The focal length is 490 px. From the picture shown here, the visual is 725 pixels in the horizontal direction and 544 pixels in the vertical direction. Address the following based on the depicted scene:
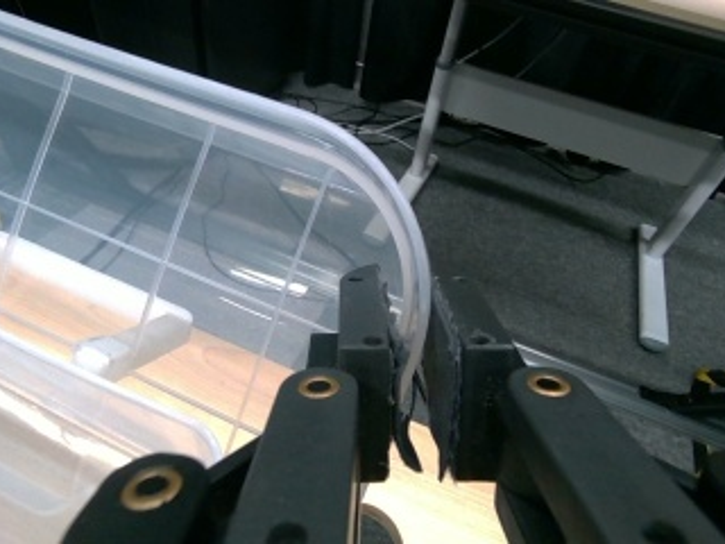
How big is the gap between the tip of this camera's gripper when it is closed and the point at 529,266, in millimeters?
1365

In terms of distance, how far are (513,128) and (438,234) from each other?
1.200 ft

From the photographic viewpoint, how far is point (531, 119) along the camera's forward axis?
1.365 metres

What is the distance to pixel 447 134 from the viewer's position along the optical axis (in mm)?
1807

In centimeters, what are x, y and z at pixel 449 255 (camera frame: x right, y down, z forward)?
(24.5, -4.8, 138.6)

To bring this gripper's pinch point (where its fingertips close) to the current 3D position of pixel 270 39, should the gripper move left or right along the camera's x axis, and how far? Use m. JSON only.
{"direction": "left", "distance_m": 0.306}

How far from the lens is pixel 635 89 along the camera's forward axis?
58.14 inches

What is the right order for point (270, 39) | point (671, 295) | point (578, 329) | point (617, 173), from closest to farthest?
point (578, 329), point (671, 295), point (270, 39), point (617, 173)

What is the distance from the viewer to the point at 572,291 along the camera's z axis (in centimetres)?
134.8

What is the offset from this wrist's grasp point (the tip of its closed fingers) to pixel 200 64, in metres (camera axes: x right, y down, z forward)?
(-0.432, -0.549, 1.169)

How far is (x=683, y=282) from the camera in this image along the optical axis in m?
1.423

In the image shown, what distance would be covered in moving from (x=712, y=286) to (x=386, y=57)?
1.288 meters

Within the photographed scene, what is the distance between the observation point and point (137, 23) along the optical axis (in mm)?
1220

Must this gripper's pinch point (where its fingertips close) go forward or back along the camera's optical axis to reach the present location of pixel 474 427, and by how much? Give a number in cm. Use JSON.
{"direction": "back", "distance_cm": 3.5}

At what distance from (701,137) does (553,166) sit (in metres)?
0.553

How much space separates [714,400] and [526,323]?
0.422 metres

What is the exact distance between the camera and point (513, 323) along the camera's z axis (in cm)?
125.0

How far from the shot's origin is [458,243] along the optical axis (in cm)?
142.4

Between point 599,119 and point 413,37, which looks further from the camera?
point 413,37

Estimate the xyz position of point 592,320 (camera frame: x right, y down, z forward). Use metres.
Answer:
(0.601, 0.128, 1.285)

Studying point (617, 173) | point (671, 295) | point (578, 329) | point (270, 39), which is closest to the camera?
point (578, 329)

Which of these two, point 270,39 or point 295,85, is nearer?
point 270,39

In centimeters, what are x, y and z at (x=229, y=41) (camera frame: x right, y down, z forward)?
(-36.8, -63.9, 136.1)

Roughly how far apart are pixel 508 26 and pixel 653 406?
1.093 m

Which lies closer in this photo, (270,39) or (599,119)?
(599,119)

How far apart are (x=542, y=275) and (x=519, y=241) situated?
0.136 meters

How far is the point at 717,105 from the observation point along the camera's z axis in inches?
50.91
